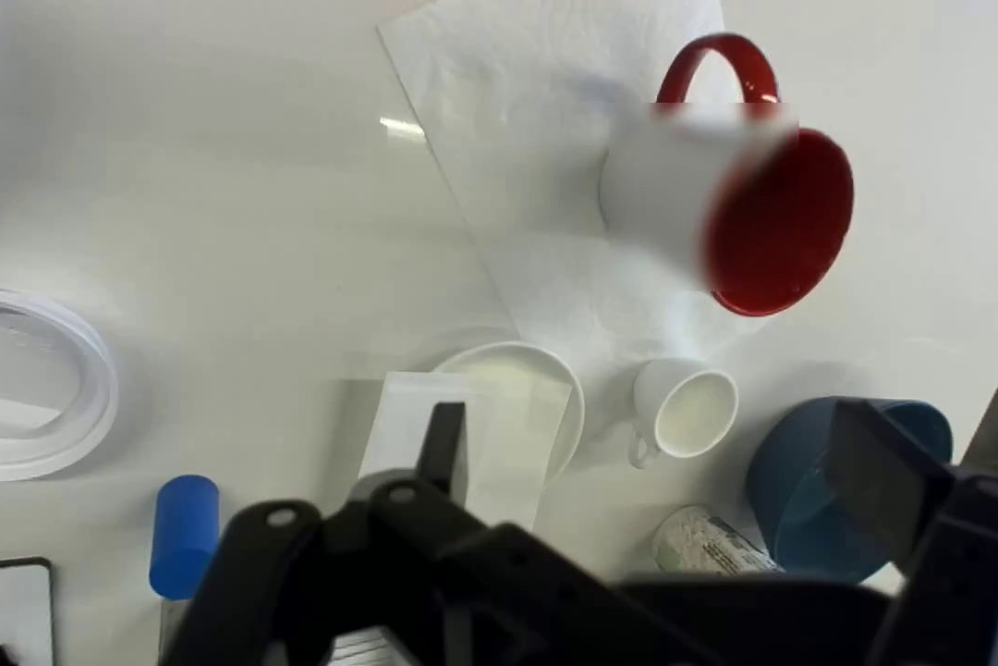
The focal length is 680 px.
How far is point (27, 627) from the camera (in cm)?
35.4
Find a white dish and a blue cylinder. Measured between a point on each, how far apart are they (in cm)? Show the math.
White dish: at (497, 359), depth ≈ 40.1 cm
Blue cylinder: at (181, 544), depth ≈ 31.3 cm
Offset across the image ≈ 16.5 cm
Depth offset = 40.1 − 31.3 = 8.8 cm
Total distance = √(offset across the image² + depth offset²) = √(16.5² + 8.8²) = 18.7 cm
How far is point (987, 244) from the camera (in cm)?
54.5
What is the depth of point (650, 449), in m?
0.43
